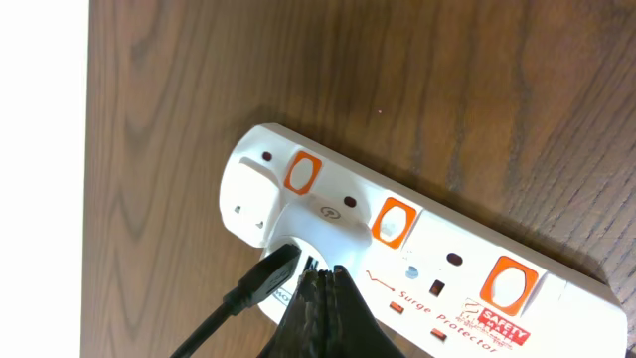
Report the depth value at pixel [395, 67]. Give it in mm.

165 millimeters

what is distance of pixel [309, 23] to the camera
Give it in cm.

18.3 centimeters

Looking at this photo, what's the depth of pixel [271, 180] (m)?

0.180 meters

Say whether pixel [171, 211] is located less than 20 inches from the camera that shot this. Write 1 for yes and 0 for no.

1

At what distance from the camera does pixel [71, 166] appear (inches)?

12.5 inches

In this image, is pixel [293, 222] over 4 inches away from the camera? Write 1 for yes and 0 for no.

1

